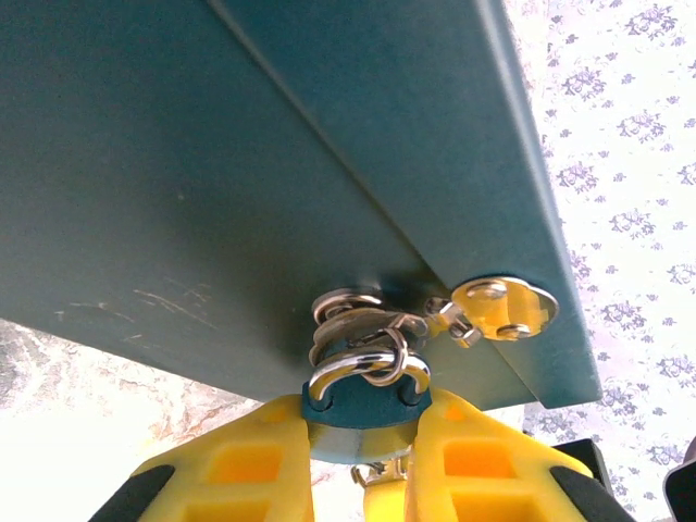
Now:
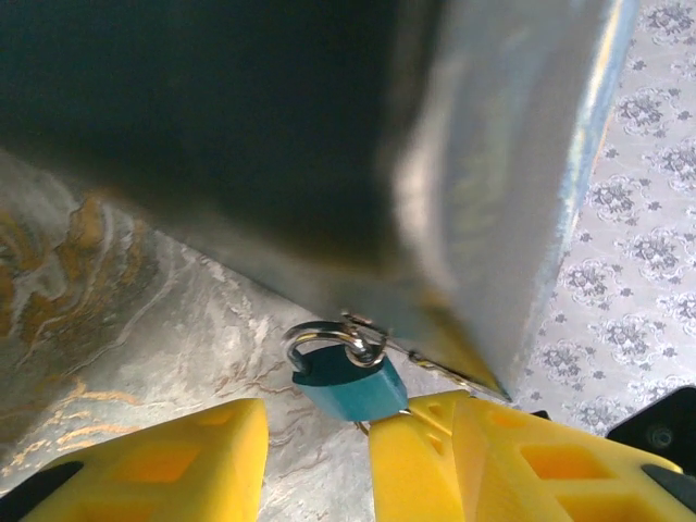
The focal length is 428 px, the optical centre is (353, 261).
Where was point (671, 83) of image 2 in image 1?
out of view
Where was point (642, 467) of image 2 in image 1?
on the gripper
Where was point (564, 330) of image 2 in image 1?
[618, 281]
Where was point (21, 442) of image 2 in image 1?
out of view
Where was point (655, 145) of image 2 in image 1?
[675, 55]
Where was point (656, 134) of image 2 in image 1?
[674, 43]
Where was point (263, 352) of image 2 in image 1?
[187, 406]
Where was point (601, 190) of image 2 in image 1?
[624, 122]
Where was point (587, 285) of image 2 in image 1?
[632, 228]
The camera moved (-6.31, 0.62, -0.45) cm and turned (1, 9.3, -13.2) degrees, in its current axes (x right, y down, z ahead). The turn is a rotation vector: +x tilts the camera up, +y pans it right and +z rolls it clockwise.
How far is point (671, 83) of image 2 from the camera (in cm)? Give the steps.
In image 1: out of view, so can't triangulate
Estimated depth ≈ 53.8 cm
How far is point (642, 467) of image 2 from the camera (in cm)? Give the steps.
In image 1: it moves with the camera, so can't triangulate
Estimated depth ≈ 6.2 cm
